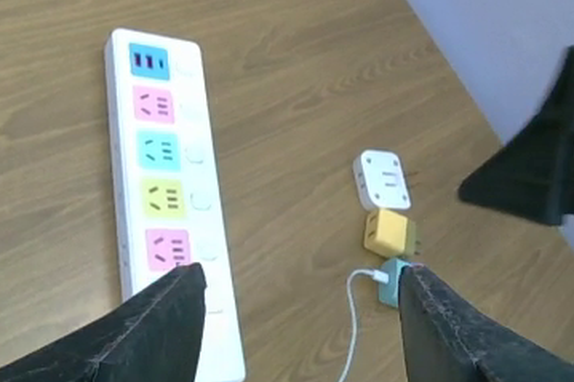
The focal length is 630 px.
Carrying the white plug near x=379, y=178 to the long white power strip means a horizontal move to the left in the frame.
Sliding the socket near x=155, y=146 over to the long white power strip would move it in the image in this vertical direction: down.
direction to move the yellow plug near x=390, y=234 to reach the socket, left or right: left
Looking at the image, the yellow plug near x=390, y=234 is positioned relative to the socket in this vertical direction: down.
